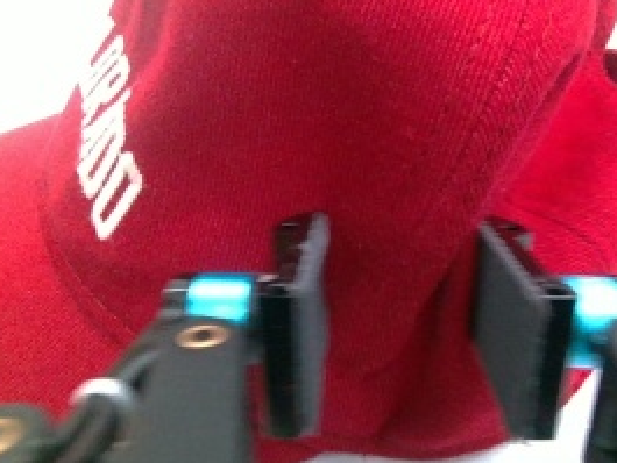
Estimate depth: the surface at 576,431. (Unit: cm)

From the viewpoint of this photo, the surface at 576,431 is 11.9 cm away.

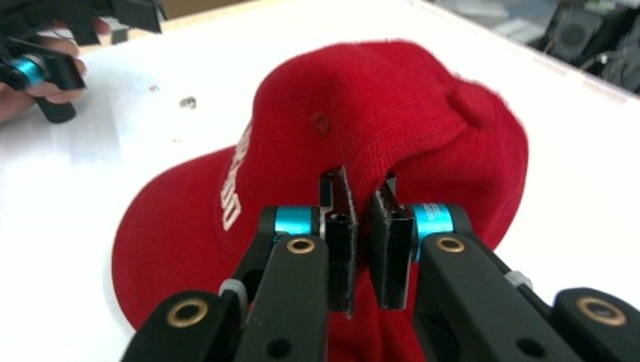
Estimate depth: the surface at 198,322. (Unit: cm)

From the viewpoint of this photo, the surface at 198,322 is 4.9 cm away.

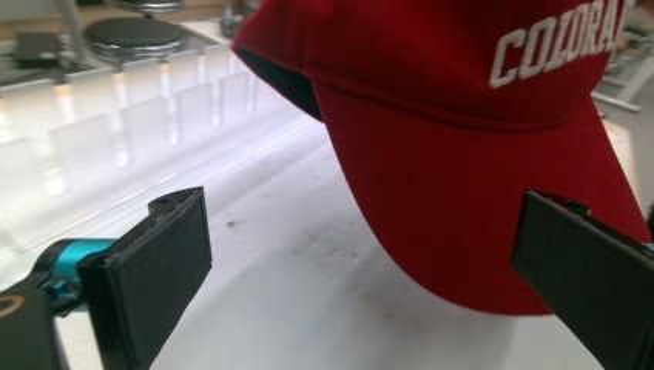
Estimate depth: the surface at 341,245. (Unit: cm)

From the viewpoint of this photo, the surface at 341,245 is 23.5 cm away.

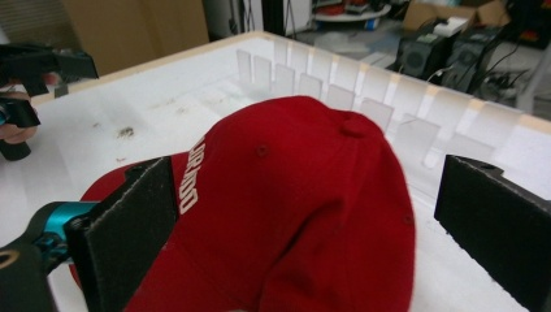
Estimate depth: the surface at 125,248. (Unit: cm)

From the viewpoint of this photo, the surface at 125,248 is 6.6 cm away.

